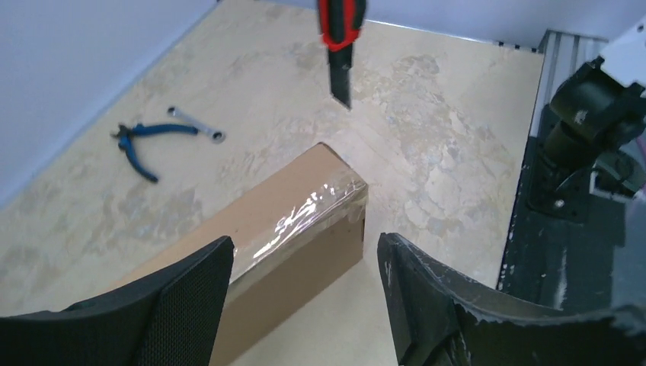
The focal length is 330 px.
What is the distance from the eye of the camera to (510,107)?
1.734ft

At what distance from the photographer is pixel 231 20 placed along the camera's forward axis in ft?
2.391

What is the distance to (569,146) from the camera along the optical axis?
1.305 ft

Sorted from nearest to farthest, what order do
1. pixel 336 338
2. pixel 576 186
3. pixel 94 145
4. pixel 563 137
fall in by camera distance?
pixel 336 338 < pixel 563 137 < pixel 576 186 < pixel 94 145

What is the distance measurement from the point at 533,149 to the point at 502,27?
0.991ft

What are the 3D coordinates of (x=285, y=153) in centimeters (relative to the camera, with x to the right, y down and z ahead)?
(-6.7, -5.1, 51.6)

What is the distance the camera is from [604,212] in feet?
1.355

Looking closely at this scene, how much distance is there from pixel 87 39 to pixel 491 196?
71.7 centimetres

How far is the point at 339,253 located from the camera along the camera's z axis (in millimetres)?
334

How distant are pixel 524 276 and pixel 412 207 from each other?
6.08 inches

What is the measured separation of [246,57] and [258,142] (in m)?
0.227

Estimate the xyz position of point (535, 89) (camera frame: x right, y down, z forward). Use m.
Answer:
(0.347, -0.161, 0.544)

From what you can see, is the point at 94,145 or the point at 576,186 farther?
the point at 94,145

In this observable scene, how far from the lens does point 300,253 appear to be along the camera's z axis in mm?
272

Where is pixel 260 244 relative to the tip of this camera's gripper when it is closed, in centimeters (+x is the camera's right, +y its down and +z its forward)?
(-4.2, 1.9, 9.3)

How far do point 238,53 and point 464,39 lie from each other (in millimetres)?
448

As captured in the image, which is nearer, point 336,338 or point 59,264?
point 336,338

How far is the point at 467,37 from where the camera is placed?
0.667 meters

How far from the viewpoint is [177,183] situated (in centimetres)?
50.4

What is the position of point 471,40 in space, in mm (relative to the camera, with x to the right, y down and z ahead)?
(276, -278, 623)

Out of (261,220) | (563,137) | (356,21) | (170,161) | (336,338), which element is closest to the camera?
(356,21)

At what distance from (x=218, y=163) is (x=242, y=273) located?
0.319 m

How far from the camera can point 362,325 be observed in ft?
1.231

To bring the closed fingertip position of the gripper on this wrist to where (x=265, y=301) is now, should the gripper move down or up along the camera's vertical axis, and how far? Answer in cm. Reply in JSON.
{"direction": "down", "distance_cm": 8.0}

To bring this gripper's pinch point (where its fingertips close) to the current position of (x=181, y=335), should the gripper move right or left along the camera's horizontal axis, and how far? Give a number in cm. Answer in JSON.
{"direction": "left", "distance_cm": 3.6}

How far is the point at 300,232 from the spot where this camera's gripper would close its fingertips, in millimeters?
100

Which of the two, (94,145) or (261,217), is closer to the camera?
(261,217)
